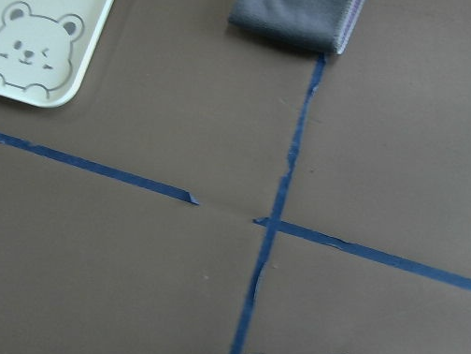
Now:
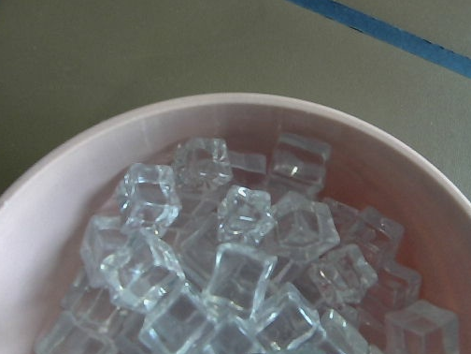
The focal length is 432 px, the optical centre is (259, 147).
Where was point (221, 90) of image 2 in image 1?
[404, 343]
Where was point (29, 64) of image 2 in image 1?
[280, 337]
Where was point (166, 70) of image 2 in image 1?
[366, 333]
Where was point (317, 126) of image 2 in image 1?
out of view
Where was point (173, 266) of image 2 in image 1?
out of view
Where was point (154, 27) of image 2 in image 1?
[354, 305]
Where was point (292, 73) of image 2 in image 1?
[448, 327]
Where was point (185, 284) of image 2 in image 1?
out of view
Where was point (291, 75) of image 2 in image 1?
[447, 328]
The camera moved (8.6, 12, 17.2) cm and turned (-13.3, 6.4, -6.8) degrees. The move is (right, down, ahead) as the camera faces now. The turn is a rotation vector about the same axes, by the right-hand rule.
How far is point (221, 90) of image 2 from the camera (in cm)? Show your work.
Same point in image 1: (404, 343)
Lens distortion: small
Corrected for the turn = (404, 343) rotated by (13.3, -6.4, 6.8) degrees = (327, 240)
Shift in y = 240 - 90 = 150 px
Pixels from centre = 240 - 147 = 93 px
Depth = (focal length · move down - pixels from centre · move ahead) / shift = (432 · 12 - 93 · 17.2) / 150 = (5184 - 1599.6) / 150 = 3584.4 / 150 = 23.9 cm
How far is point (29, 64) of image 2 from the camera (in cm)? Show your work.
Same point in image 1: (280, 337)
Lens distortion: small
Corrected for the turn = (280, 337) rotated by (13.3, -6.4, 6.8) degrees = (216, 225)
Shift in x = 216 - 29 = 187 px
Pixels from centre = 216 - 259 = -43 px
Depth = (focal length · move right - pixels from centre · move ahead) / shift = (432 · 8.6 - (-43) · 17.2) / 187 = (3715.2 - (-739.6)) / 187 = 4454.8 / 187 = 23.8 cm
